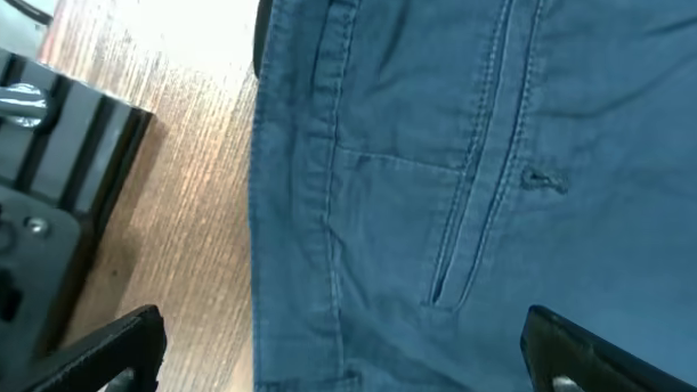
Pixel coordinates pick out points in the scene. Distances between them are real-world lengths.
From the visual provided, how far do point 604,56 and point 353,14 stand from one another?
10.1cm

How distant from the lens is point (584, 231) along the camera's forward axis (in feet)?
0.531

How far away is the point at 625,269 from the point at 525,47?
0.110m

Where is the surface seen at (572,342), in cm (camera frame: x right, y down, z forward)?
(4.6, 3.0, 7.5)

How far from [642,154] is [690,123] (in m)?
0.021

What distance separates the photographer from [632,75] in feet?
0.488

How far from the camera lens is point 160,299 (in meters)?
0.182

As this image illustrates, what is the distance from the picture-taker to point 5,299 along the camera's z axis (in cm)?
14.9

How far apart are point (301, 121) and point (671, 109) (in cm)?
15.2

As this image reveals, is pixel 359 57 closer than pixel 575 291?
Yes

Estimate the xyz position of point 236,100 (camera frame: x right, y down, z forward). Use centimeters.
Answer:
(-5.3, -4.5, 17.5)

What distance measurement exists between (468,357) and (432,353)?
1.6 cm

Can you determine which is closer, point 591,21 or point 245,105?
point 591,21

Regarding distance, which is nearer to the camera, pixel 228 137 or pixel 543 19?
pixel 543 19

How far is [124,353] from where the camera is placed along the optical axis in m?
0.079

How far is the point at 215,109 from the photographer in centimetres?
17.5

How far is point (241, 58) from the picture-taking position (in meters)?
0.174

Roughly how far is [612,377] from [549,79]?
0.383 ft

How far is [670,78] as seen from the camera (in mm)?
149

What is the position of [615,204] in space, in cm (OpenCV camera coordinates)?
(11.6, 0.4, 16.1)

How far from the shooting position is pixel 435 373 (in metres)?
0.175
